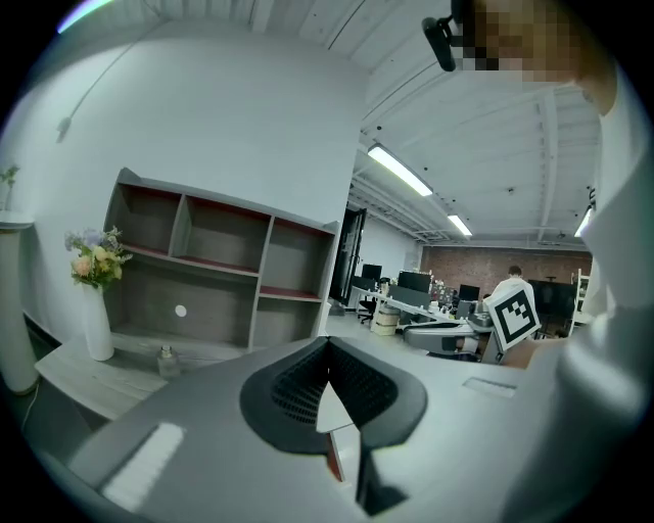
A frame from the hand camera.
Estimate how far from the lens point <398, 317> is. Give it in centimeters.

Close to 262.8 centimeters.

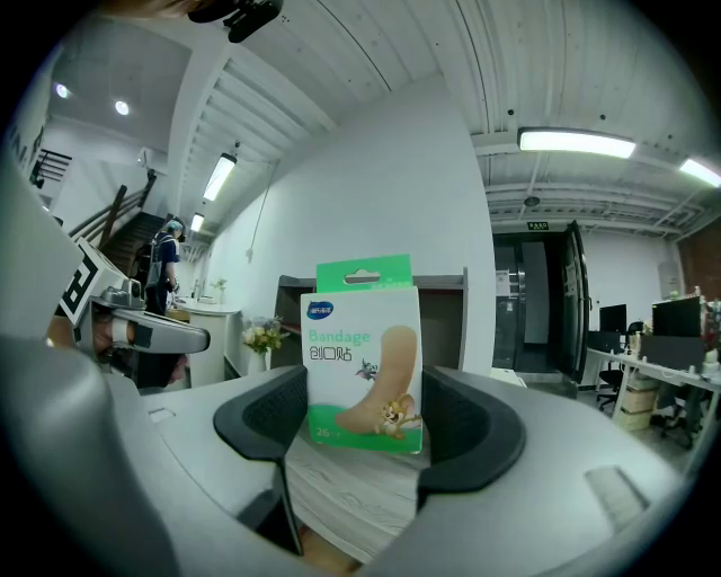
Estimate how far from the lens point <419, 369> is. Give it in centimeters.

Close to 8.0 centimeters.

